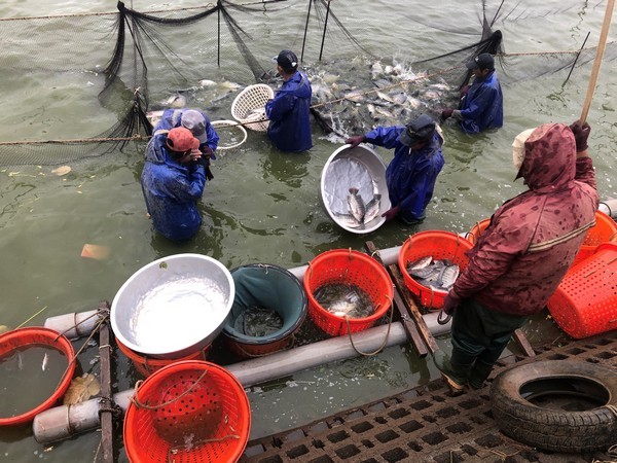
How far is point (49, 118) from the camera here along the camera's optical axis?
302 inches

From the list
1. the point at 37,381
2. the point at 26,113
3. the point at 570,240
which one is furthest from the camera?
the point at 26,113

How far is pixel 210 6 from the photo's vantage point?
11.0m

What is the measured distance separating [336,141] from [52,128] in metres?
5.23

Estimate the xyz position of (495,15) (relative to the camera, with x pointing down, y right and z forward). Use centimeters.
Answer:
(-612, 530, 1158)

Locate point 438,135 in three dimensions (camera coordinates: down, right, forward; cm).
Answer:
(-124, 168, 528)

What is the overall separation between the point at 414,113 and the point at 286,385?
6190mm

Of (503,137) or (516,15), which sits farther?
(516,15)

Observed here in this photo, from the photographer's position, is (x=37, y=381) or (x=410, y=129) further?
(x=410, y=129)

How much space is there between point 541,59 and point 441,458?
10881 millimetres

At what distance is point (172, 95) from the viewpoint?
845 centimetres

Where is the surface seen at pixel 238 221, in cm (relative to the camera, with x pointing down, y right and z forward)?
(-15, -106, 616)

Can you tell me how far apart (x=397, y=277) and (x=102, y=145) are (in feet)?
17.3

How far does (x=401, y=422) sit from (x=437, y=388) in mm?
863

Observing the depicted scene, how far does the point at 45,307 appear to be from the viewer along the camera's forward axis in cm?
489

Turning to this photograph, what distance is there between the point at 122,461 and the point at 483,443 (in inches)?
125

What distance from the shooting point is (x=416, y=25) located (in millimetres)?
12273

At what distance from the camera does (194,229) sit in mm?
5508

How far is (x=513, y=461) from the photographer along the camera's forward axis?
2957 mm

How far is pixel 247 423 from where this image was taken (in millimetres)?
3223

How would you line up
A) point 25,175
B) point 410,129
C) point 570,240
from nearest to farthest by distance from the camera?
point 570,240
point 410,129
point 25,175

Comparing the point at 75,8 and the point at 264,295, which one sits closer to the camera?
the point at 264,295

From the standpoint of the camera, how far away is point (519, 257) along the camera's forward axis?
289 centimetres
